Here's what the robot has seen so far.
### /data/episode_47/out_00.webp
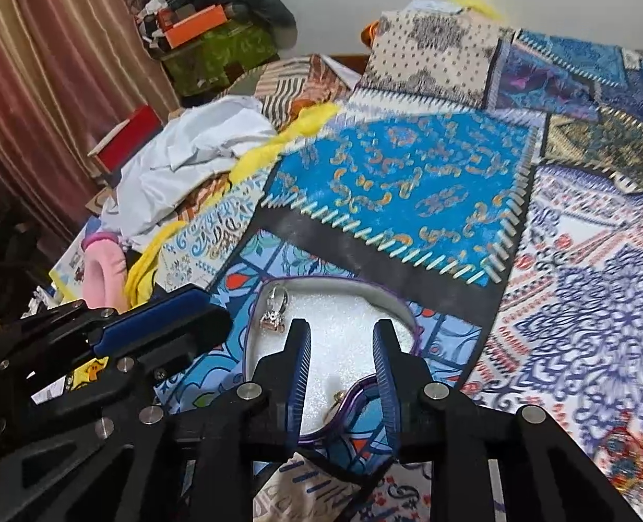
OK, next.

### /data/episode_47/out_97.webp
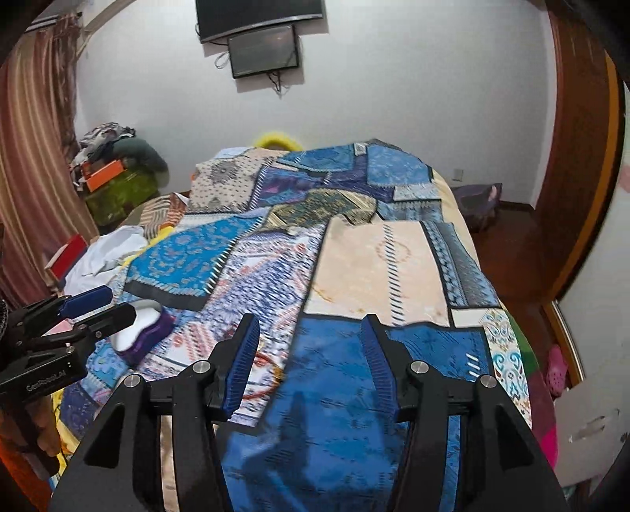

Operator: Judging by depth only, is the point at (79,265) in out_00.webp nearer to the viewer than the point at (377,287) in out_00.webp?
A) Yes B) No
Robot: B
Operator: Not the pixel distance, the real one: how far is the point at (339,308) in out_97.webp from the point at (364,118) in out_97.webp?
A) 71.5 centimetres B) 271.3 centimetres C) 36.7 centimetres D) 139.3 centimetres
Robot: D
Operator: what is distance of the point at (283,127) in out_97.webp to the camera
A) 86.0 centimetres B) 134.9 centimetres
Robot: B
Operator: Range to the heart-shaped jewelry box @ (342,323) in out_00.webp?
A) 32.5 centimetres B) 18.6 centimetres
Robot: B
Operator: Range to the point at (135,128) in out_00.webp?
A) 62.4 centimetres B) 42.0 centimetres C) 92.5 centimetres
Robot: C
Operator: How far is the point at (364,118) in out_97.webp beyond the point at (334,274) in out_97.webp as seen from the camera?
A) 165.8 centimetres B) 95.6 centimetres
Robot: B
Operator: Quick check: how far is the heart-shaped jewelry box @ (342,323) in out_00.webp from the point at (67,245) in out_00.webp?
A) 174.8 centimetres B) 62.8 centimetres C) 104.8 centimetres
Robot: A
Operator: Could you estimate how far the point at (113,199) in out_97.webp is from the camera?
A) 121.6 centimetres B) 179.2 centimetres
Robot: A
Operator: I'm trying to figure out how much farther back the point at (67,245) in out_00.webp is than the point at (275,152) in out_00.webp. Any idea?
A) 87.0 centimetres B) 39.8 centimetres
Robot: A
